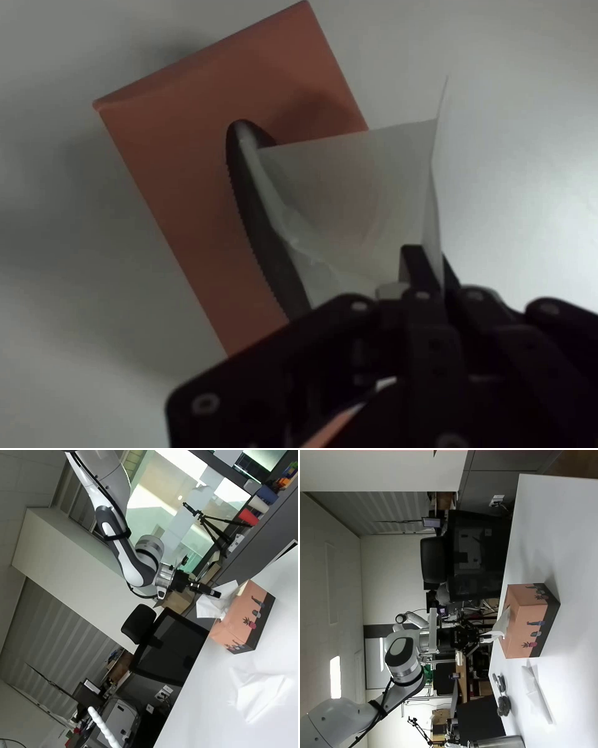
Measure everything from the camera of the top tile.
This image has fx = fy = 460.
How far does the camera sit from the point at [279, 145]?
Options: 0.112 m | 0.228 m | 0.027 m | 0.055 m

0.228 m

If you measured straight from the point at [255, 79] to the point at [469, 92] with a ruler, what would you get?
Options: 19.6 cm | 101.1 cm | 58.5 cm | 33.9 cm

19.6 cm

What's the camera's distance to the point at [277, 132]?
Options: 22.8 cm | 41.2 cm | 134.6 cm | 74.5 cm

22.8 cm

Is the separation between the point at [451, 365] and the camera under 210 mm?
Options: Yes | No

Yes

